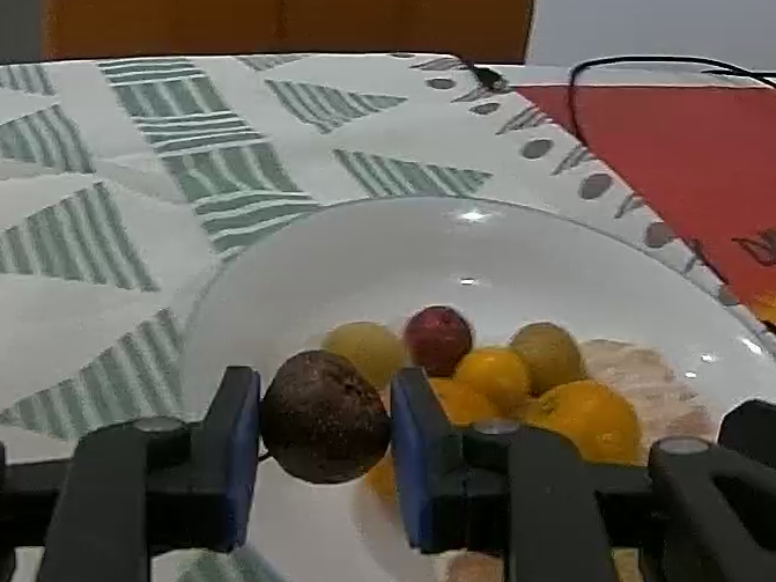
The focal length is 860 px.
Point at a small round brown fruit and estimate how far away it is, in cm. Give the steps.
Position in the image: (322, 415)
Edge pixels: (277, 461), (364, 379)
Apparent span = √((364 - 277)² + (461 - 379)²) = 120 px
Real span ≈ 1.9 cm
Depth = focal length × real span / apparent span = 860 × 1.9 / 120 = 13.6 cm
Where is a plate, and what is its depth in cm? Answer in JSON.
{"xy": [372, 259], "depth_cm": 31.1}
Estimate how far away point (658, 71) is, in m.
0.640
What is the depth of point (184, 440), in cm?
10.5
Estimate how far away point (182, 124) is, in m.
0.426
